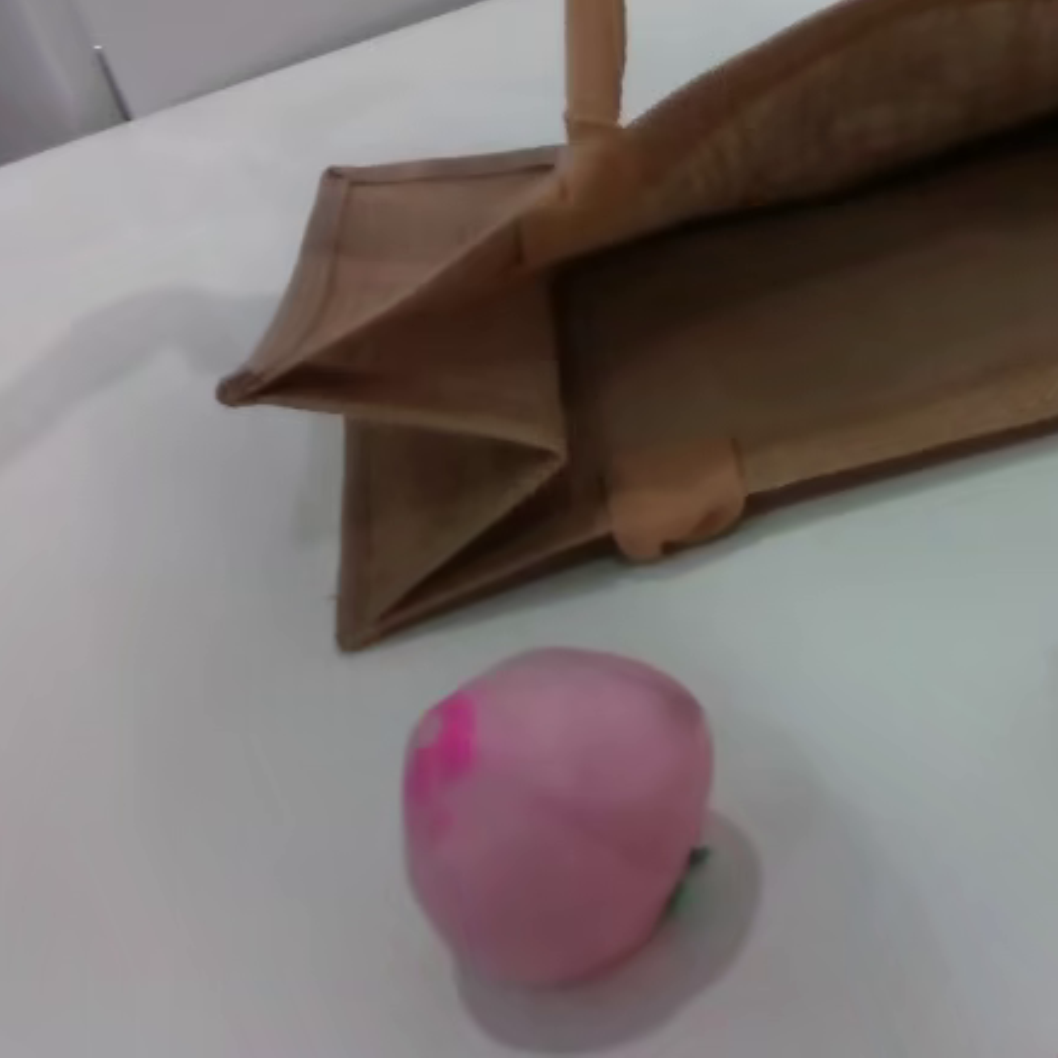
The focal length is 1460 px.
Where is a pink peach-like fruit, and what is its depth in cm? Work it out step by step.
Location: (560, 805)
Endpoints: (405, 818), (705, 818)
Size in pixels = 705 - 405 = 300 px
True size ≈ 5.3 cm
Distance from the camera = focal length * true size / size in pixels = 1460 * 5.3 / 300 = 25.8 cm
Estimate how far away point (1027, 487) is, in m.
0.36
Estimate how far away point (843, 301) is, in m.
0.44
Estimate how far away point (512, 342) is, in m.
0.40
